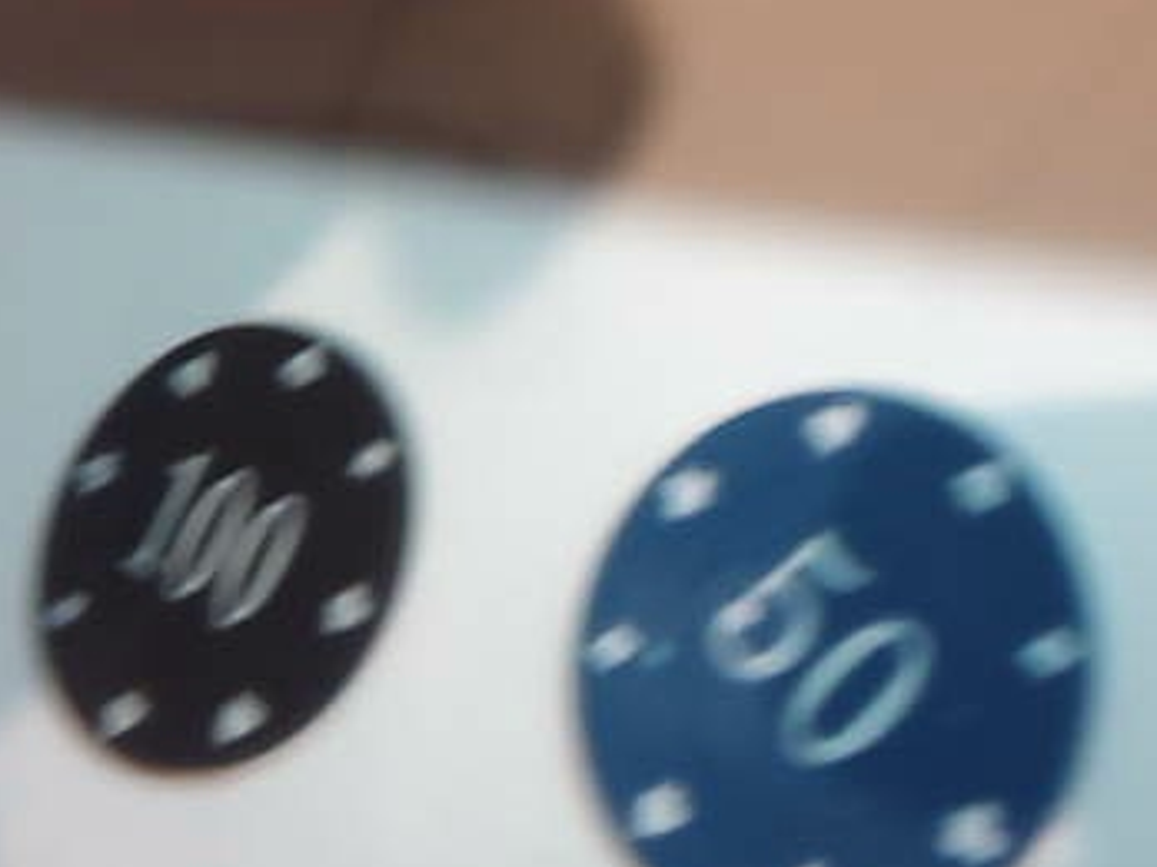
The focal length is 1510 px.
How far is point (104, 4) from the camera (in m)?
0.16
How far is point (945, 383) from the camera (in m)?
0.11
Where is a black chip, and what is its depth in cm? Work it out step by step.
Pixel: (227, 526)
Edge pixels: (169, 765), (279, 327)
Span in the image = √((279 − 169)² + (765 − 327)²) = 452 px
Physical span ≈ 3.8 cm
Distance = focal length × physical span / span in the image = 1510 × 3.8 / 452 = 12.7 cm
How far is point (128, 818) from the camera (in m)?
0.13
